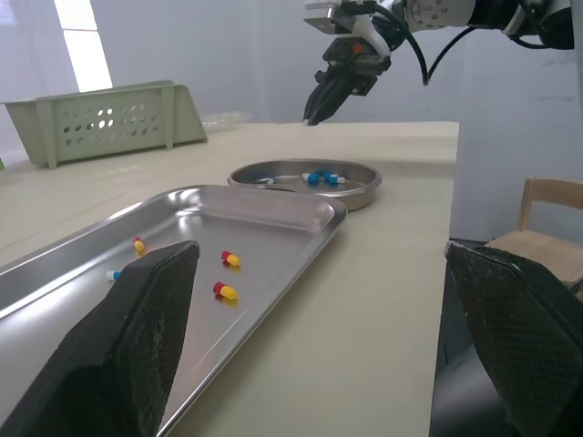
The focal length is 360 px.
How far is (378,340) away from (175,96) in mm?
627

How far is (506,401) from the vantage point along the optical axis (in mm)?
75

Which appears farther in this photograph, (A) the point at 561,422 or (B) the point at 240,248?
(B) the point at 240,248

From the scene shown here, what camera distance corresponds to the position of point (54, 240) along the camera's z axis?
0.352m

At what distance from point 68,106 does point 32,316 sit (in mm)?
513

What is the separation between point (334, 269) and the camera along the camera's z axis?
0.892 feet

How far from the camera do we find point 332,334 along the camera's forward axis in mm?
211

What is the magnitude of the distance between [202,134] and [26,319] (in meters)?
0.544

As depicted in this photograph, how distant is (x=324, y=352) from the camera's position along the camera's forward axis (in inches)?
7.82

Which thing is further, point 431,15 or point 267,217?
point 431,15

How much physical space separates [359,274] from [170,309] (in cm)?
20.2

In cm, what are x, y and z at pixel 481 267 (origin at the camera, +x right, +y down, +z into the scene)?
(4.5, 1.2, 8.5)

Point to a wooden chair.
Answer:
(547,196)

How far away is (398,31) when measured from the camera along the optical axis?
1.379 feet

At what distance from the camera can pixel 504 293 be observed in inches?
2.99

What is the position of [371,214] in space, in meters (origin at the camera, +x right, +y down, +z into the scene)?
(0.076, -0.002, 0.356)

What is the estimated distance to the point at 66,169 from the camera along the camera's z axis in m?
0.639

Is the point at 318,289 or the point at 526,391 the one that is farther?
the point at 318,289
